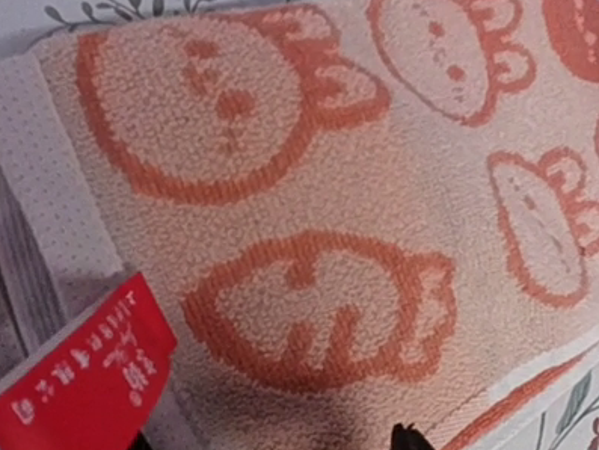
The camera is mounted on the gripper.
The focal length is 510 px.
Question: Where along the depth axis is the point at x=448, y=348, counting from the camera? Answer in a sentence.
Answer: The point at x=448, y=348 has a depth from the camera of 12.0cm.

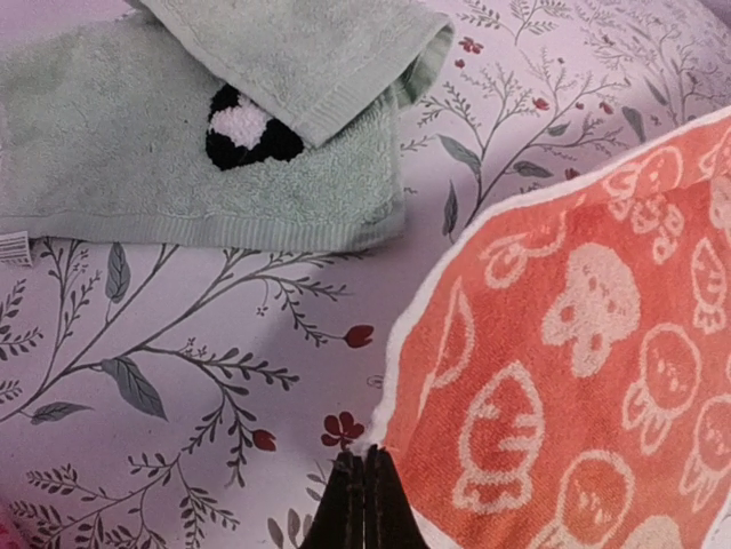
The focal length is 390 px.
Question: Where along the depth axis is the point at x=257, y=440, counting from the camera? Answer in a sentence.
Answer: The point at x=257, y=440 has a depth from the camera of 13.9cm.

